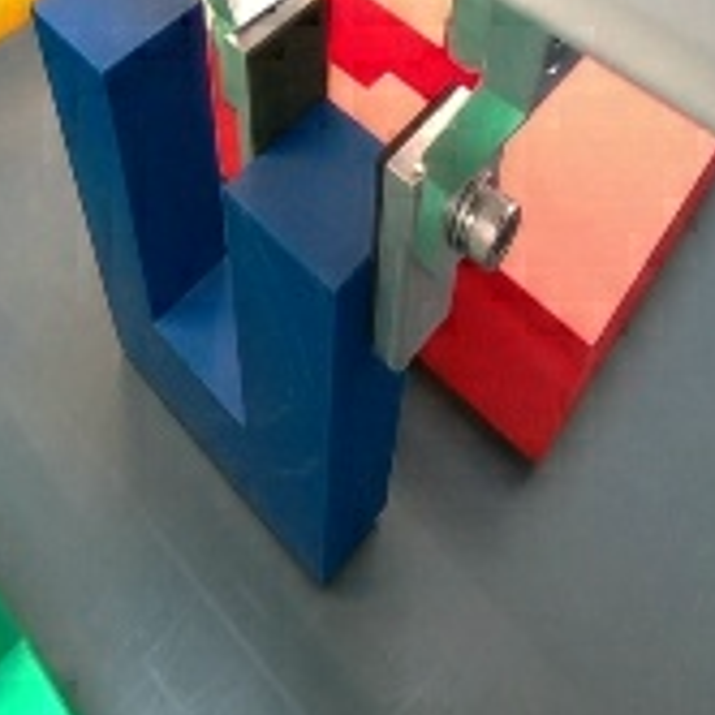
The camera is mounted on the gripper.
depth at the spot at (x=441, y=359) (metres) ... 0.232
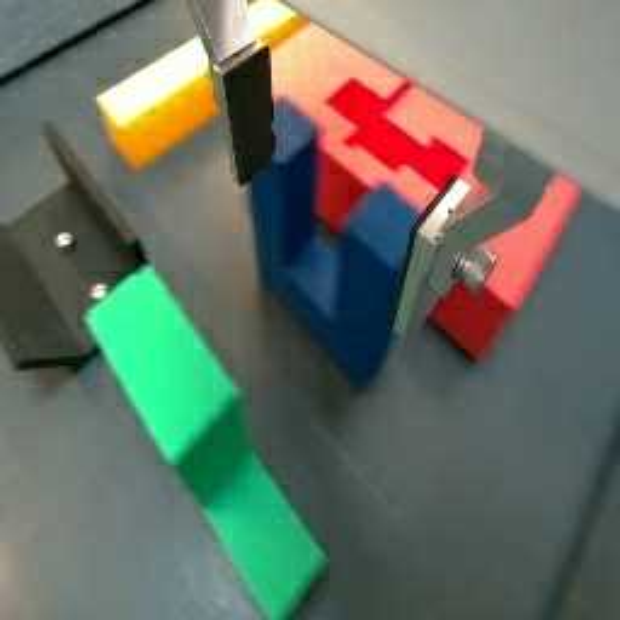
depth at the spot at (x=439, y=408) (metres) ... 0.242
